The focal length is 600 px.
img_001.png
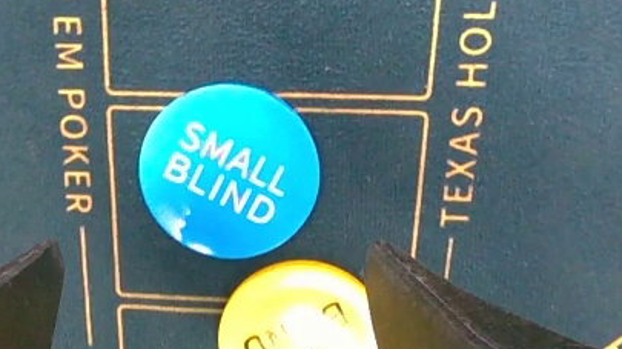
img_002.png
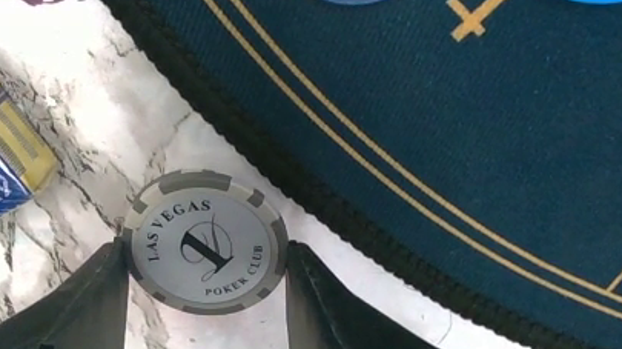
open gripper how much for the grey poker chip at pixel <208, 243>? around 3.7 cm
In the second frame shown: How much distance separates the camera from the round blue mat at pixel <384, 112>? around 14.5 cm
